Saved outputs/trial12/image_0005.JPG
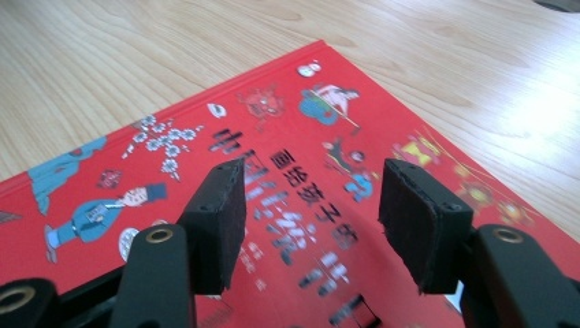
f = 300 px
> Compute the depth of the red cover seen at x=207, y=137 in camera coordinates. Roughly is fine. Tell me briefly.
The camera is 15 cm from the red cover seen at x=207, y=137.
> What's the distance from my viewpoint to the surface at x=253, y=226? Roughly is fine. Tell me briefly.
Close to 12 cm.
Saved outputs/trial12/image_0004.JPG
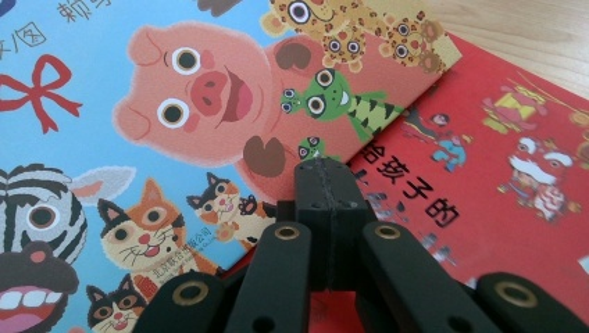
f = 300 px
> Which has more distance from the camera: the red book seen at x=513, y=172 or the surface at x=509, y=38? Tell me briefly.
The surface at x=509, y=38.
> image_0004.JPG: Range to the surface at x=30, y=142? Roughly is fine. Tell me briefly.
I'd estimate 8 cm.
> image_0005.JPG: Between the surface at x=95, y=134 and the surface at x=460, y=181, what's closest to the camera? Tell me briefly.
Closer: the surface at x=460, y=181
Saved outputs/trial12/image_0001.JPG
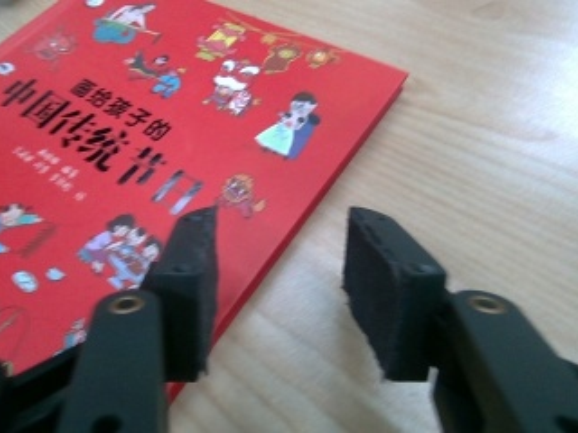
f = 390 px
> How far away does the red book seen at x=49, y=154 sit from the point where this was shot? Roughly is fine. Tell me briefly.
Approximately 14 cm.
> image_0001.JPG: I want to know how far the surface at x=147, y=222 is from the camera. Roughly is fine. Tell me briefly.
That's 12 cm.
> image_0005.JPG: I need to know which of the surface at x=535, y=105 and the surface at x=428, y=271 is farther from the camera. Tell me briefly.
The surface at x=535, y=105 lies farther out.
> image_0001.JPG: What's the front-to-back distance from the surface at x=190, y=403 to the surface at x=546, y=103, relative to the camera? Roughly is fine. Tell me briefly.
Just about 5 cm.
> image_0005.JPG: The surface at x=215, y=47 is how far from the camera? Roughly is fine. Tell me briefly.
It's roughly 21 cm from the lens.
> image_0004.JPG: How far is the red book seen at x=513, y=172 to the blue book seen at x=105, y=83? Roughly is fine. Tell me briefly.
approx 13 cm
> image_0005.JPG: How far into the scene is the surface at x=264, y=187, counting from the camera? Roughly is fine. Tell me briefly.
The surface at x=264, y=187 sits about 13 cm away.
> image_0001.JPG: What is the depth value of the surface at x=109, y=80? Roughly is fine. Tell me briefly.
The camera is 16 cm from the surface at x=109, y=80.
